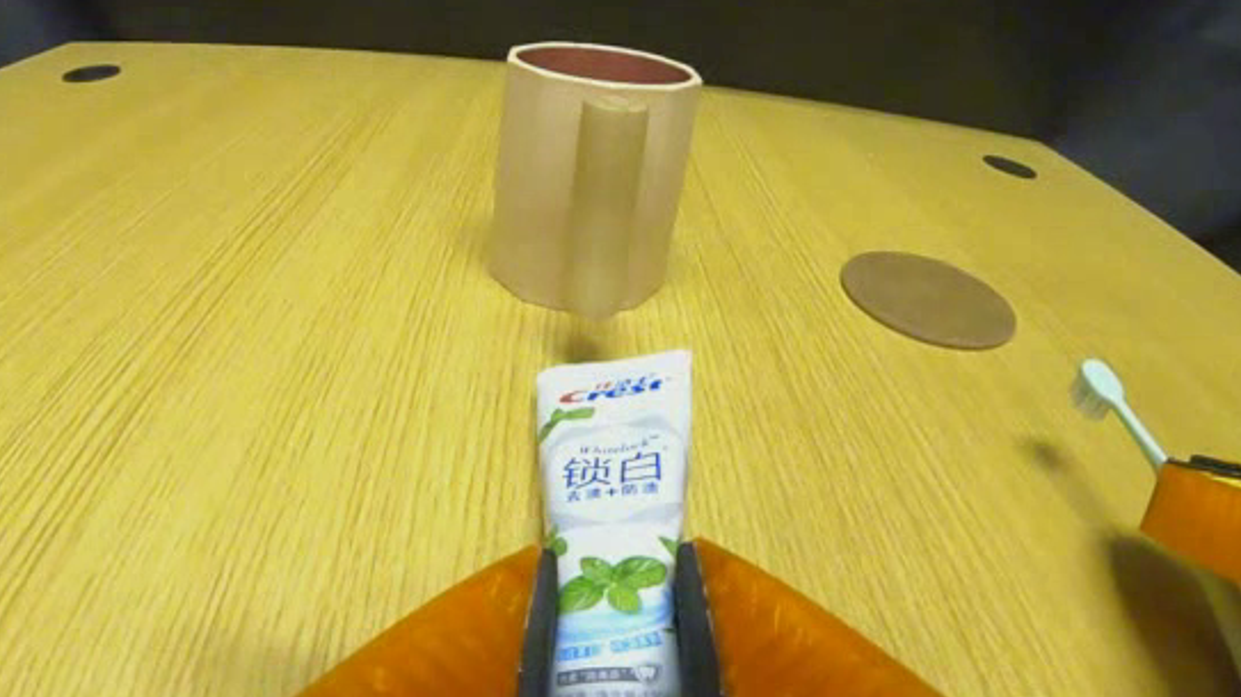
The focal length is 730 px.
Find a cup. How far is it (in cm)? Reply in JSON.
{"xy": [602, 103], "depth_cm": 20.3}
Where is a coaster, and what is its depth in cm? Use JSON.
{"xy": [917, 293], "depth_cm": 30.5}
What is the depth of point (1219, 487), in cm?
13.1
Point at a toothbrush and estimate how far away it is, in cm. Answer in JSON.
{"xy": [1100, 396], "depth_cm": 19.6}
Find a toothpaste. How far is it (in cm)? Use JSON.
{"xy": [613, 407], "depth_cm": 17.3}
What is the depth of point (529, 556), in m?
0.14
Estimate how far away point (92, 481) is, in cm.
14.5
